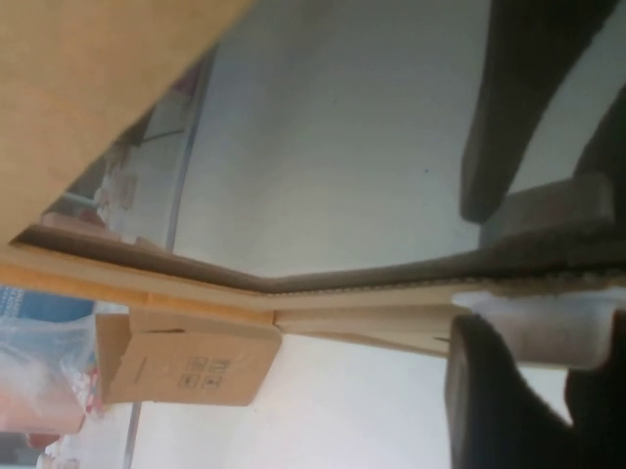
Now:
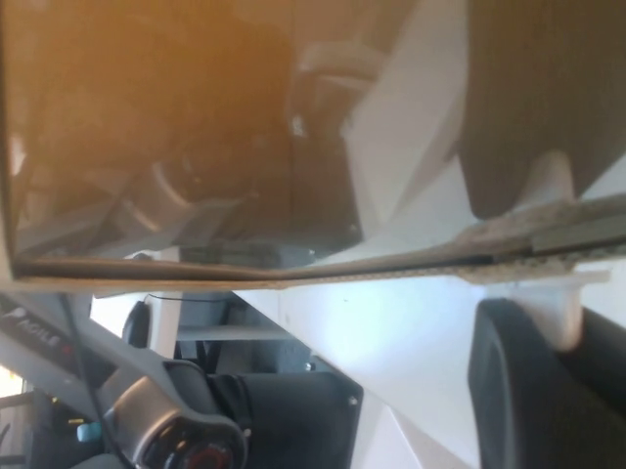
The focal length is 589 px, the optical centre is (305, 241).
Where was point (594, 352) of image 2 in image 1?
on the gripper
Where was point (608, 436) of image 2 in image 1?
on the gripper
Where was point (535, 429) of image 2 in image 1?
on the gripper
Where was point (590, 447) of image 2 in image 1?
on the gripper
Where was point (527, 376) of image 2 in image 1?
on the gripper
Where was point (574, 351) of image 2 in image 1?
on the gripper
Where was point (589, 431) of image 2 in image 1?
on the gripper
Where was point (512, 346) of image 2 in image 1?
on the gripper
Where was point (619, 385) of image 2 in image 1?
on the gripper
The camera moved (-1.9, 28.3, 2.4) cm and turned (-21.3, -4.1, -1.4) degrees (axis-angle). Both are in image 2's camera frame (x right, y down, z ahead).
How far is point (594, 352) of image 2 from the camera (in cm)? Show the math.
Match in image 1: it moves with the camera, so can't triangulate
Depth ≈ 9.5 cm
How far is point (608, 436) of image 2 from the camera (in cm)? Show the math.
Match in image 1: it moves with the camera, so can't triangulate
Depth ≈ 7.2 cm
